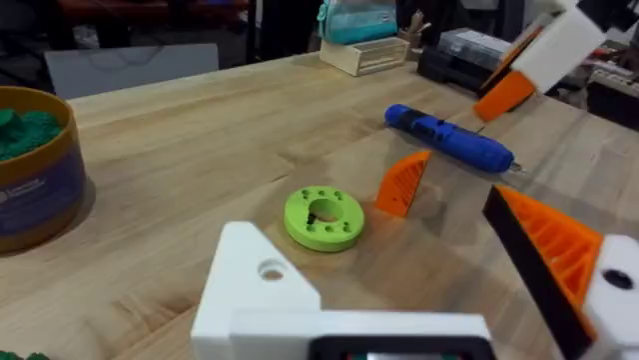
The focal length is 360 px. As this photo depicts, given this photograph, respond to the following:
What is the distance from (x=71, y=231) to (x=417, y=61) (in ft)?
2.737

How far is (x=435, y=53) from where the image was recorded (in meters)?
0.806

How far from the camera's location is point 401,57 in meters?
0.879

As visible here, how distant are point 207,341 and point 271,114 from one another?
0.509 metres

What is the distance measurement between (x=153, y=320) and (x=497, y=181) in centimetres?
47.9

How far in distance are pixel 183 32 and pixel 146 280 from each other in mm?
1474

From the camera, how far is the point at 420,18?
2.917 ft

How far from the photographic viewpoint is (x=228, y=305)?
13.3 centimetres

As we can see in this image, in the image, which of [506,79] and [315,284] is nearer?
[506,79]

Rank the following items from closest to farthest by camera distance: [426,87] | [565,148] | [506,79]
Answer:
[506,79], [565,148], [426,87]

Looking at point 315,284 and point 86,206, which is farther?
point 86,206

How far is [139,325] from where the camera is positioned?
287 mm

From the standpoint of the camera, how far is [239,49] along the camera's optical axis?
10.120 ft

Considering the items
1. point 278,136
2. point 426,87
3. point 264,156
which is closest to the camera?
point 264,156

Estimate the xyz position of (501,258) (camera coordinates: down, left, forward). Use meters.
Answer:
(0.084, -0.208, 0.408)

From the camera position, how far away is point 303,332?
115 millimetres

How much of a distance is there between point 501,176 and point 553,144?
19.9cm

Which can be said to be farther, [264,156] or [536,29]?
[264,156]

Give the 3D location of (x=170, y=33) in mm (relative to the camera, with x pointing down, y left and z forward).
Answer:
(-623, 609, 1511)

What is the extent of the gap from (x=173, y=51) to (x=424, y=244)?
144.1cm

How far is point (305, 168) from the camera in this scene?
19.27 inches

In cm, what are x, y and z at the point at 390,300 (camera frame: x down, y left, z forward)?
(11.0, -7.0, 34.2)

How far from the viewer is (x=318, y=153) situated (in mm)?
524
